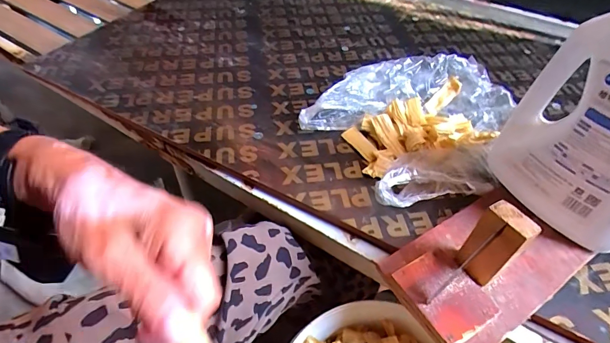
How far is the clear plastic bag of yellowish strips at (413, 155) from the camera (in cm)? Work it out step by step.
Endpoints: (298, 117), (508, 117)
True size ≈ 29.4 cm
Apparent size = 508 - 298 = 210 px
Focal length ≈ 370 px
Depth = focal length * true size / apparent size = 370 * 29.4 / 210 = 51.8 cm
